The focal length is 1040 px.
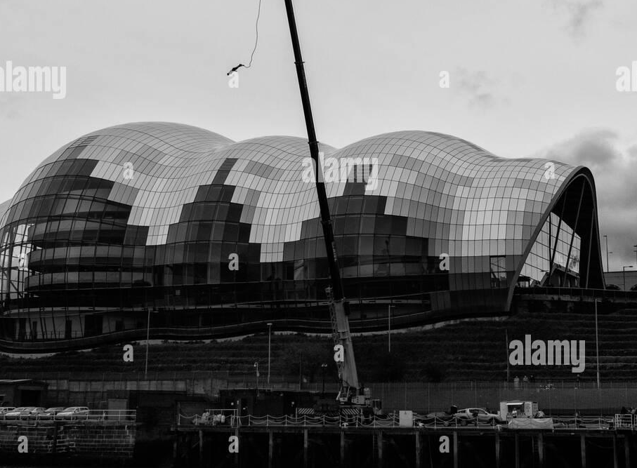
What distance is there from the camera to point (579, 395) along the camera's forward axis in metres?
72.4

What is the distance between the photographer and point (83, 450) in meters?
63.1

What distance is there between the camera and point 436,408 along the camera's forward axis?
72.6 meters

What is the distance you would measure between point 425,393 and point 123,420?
70.8 ft

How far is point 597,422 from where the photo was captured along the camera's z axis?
57518mm

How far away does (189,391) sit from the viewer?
77323mm

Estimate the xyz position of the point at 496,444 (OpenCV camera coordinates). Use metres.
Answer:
(9.07, 10.70, 53.25)

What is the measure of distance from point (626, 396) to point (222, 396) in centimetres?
2770

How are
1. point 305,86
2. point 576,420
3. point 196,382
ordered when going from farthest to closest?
point 196,382 > point 305,86 > point 576,420

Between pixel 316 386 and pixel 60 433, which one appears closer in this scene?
pixel 60 433

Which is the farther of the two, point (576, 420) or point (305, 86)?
point (305, 86)

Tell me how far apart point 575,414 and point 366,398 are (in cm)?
1263

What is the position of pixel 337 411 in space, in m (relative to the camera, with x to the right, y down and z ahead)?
(1.16, 10.78, 63.76)

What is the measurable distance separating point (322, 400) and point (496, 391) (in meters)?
13.4

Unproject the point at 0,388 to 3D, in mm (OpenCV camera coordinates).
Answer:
(-23400, 11352, 77730)

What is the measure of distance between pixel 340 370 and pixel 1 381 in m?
27.9

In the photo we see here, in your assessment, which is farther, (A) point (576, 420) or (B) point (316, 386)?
(B) point (316, 386)

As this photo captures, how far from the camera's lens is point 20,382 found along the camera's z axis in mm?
78633

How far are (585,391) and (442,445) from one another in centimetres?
2074

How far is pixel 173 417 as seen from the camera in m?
63.1

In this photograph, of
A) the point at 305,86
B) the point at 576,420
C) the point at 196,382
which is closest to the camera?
the point at 576,420

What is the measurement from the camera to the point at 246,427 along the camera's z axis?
200 ft

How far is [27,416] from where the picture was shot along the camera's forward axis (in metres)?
67.4
